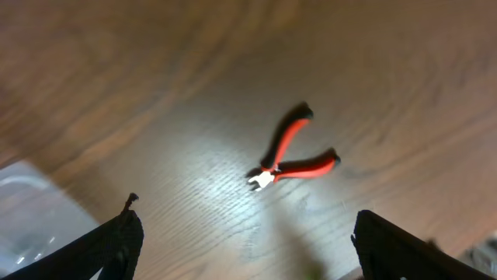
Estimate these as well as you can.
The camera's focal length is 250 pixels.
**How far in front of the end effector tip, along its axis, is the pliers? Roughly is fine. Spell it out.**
eighteen centimetres

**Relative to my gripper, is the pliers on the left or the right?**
right

